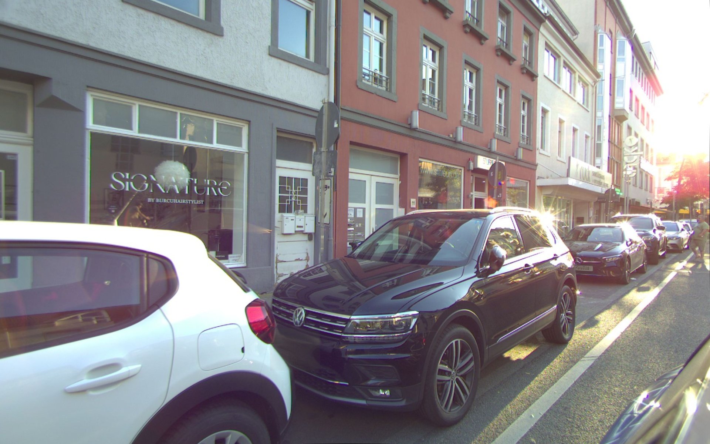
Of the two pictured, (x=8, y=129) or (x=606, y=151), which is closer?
(x=8, y=129)

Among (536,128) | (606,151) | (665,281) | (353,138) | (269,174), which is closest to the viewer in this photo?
(269,174)

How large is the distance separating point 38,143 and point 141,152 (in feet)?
18.6

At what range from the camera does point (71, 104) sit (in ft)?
15.7

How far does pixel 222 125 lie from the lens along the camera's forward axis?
6547 millimetres

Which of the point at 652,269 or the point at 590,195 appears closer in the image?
the point at 652,269

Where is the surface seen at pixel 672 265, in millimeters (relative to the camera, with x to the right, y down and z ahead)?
(10656, 1503, 12134)

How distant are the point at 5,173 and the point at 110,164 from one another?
5.43 metres

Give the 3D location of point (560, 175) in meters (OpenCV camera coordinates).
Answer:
(8.96, -1.74, 15.65)

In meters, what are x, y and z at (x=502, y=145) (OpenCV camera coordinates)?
(5.64, -2.56, 13.60)

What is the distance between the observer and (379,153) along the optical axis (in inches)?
371

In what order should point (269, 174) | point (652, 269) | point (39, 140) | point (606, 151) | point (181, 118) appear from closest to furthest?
point (39, 140)
point (181, 118)
point (269, 174)
point (652, 269)
point (606, 151)

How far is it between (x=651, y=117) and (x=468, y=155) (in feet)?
129

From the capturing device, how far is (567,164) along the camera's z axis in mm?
18975

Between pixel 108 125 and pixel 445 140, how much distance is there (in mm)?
8513

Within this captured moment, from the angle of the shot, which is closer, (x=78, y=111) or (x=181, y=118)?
(x=78, y=111)

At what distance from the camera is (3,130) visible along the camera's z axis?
476cm

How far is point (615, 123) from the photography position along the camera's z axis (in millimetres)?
26437

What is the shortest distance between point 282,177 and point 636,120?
36.8 metres

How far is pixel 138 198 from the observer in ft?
33.0

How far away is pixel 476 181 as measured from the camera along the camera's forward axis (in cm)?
1460

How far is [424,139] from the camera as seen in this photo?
33.7 feet

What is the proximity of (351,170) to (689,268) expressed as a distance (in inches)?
430
